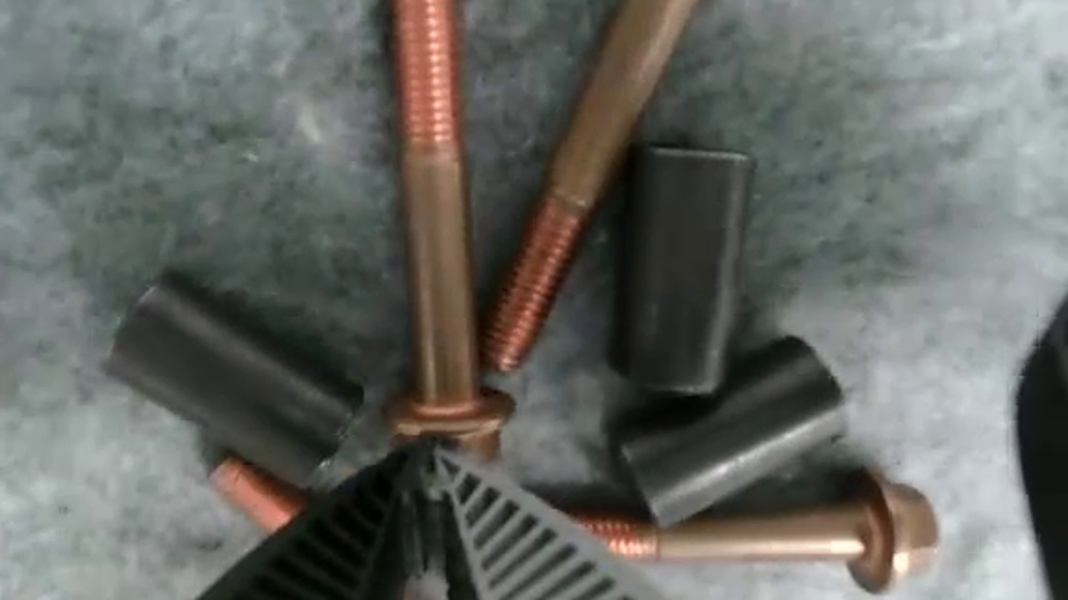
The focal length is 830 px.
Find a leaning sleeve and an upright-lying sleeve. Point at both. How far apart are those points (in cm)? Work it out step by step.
Leaning sleeve: pixel (234, 386), depth ≈ 12.4 cm
Upright-lying sleeve: pixel (682, 269), depth ≈ 11.9 cm
Difference across the image ≈ 6.7 cm
Depth difference = 12.4 − 11.9 = 0.5 cm
Straight-line distance = √(difference across the image² + depth difference²) = √(6.7² + 0.5²) = 6.7 cm
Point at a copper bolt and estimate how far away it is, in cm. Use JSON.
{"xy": [434, 215], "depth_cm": 12.0}
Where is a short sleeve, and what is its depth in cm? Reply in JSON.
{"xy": [732, 426], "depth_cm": 13.0}
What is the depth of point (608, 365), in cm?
13.7
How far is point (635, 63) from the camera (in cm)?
11.6
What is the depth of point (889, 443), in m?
0.144
